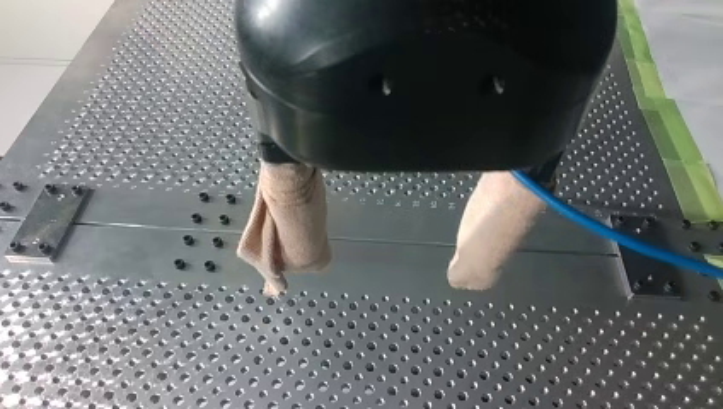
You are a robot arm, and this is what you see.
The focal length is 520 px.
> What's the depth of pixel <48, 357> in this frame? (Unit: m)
roughly 0.461 m
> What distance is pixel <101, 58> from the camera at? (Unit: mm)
roughly 741 mm
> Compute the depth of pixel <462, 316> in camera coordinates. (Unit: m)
roughly 0.489 m
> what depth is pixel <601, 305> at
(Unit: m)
roughly 0.499 m
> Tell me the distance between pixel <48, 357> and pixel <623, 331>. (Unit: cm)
roughly 52.1 cm
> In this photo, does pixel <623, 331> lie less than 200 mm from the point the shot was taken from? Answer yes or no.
no
